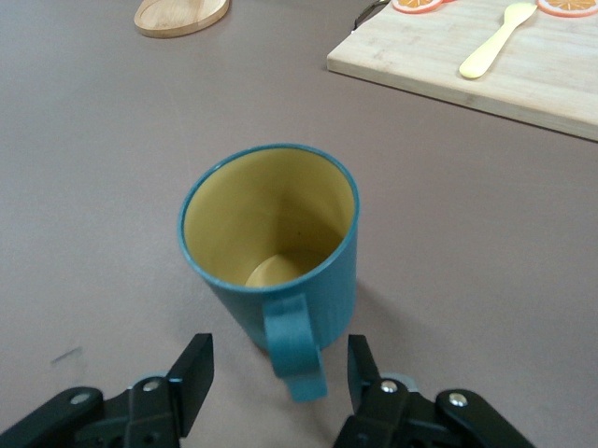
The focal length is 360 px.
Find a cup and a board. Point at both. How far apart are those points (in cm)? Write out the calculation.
Cup: pixel (270, 234), depth ≈ 23.0 cm
Board: pixel (522, 75), depth ≈ 32.3 cm
Difference across the image ≈ 26.1 cm
Depth difference = 32.3 - 23.0 = 9.3 cm
Straight-line distance = √(difference across the image² + depth difference²) = √(26.1² + 9.3²) = 27.7 cm
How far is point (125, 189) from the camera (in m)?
0.323
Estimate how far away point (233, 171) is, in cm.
18.2
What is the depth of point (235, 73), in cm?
41.5
